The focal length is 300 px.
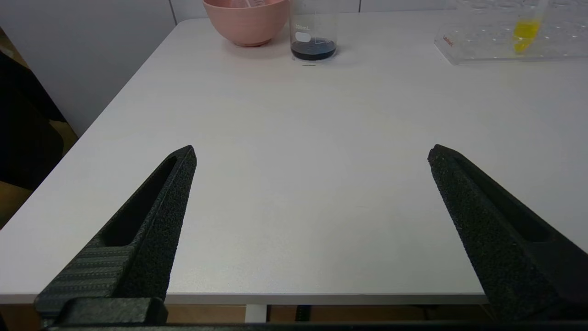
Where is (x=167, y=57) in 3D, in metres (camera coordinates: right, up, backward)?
(-0.203, 0.175, -0.487)

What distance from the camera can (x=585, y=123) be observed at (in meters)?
0.32

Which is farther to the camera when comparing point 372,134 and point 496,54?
point 496,54

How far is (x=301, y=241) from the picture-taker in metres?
0.24

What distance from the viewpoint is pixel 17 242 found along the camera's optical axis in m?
0.25

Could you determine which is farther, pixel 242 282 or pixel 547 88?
pixel 547 88

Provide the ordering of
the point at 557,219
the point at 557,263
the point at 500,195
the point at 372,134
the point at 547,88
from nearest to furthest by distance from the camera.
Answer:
the point at 557,263, the point at 500,195, the point at 557,219, the point at 372,134, the point at 547,88

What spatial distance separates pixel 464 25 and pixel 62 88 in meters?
0.96

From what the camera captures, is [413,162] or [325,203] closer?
[325,203]

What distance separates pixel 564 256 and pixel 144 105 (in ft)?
1.39

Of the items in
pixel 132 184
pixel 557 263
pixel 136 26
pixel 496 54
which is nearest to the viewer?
pixel 557 263

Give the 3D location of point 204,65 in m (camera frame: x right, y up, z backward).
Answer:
(-0.135, 0.151, -0.460)

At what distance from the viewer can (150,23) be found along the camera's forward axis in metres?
0.66

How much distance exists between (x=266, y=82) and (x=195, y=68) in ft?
0.41

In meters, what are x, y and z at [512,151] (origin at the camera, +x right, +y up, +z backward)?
(0.224, 0.012, -0.296)

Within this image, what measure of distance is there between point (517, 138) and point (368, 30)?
12.38 inches

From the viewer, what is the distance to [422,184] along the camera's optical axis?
272 mm

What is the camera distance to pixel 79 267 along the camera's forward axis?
0.221ft

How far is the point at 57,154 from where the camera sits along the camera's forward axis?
89.6 cm

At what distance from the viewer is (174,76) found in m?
0.44

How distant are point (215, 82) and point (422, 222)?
32.7 centimetres

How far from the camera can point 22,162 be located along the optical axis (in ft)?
2.53

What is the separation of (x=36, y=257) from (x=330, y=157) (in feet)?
0.88
